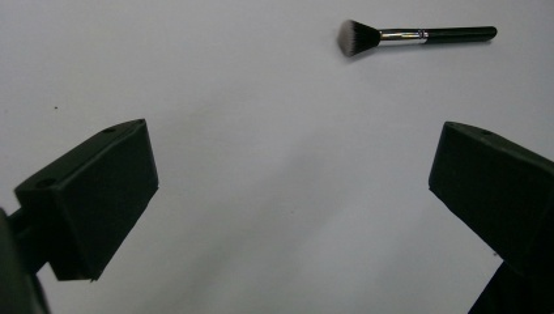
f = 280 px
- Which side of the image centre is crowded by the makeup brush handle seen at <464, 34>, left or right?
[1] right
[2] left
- [1]
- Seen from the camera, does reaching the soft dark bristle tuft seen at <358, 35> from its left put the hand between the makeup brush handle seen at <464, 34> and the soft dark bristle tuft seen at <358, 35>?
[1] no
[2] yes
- [1]
